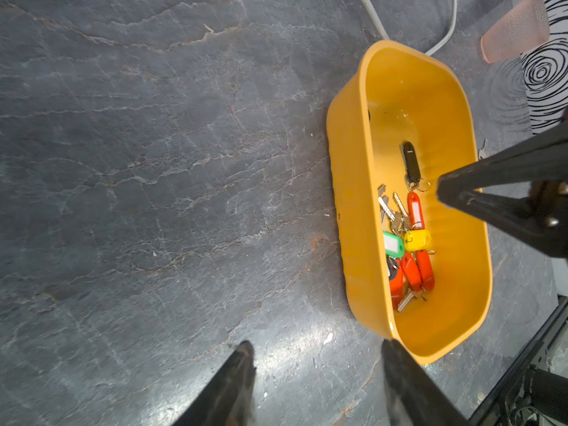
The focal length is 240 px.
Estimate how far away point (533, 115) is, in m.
0.593
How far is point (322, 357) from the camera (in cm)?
21.0
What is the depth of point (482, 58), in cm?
43.7
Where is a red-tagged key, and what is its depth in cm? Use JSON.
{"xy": [414, 200], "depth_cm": 28.9}
